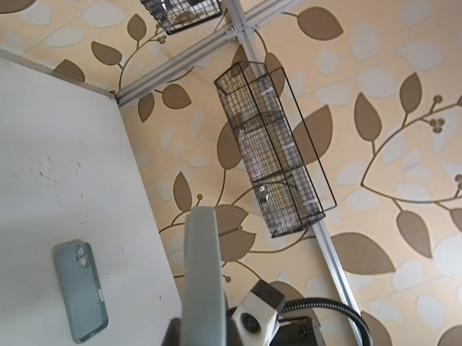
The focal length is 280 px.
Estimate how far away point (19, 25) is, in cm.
51.7
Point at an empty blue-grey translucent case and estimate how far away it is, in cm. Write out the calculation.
Pixel: (82, 291)
Edges: (62, 295), (100, 286)
Apparent size = √((100 - 62)² + (295 - 286)²) = 39 px
True size ≈ 7.1 cm
Distance = focal length × true size / apparent size = 280 × 7.1 / 39 = 51.0 cm
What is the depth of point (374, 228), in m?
0.665
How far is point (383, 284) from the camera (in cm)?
65.8
